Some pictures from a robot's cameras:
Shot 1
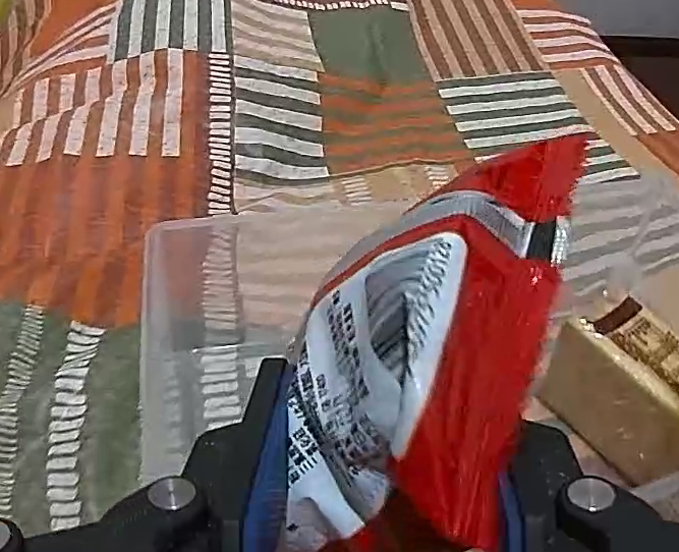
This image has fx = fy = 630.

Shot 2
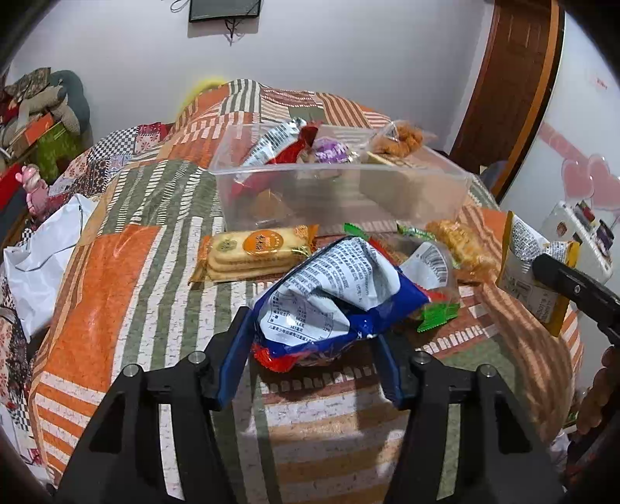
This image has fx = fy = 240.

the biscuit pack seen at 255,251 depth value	17 centimeters.
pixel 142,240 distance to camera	20 centimeters.
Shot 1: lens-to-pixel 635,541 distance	7 centimeters.
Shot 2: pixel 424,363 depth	7 centimeters.
